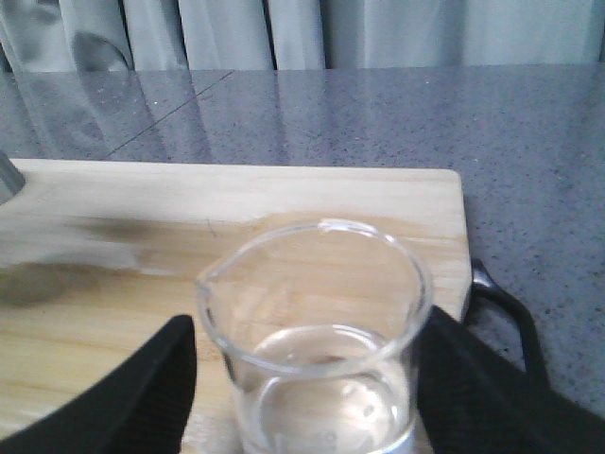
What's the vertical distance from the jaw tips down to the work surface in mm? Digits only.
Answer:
51
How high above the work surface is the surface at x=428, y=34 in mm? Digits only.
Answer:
33
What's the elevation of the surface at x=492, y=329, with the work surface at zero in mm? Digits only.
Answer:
0
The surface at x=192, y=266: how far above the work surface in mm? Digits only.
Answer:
18
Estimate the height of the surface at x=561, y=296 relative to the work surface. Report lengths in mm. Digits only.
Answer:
0
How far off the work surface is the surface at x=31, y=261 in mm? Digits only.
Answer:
19
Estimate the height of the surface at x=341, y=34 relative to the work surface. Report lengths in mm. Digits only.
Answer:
35
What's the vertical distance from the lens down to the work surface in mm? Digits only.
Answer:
139
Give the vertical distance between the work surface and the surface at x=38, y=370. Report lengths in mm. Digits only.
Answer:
18
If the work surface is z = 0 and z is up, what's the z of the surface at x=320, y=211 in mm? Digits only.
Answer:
17
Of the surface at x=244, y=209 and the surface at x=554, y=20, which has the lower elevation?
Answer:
surface at x=244, y=209
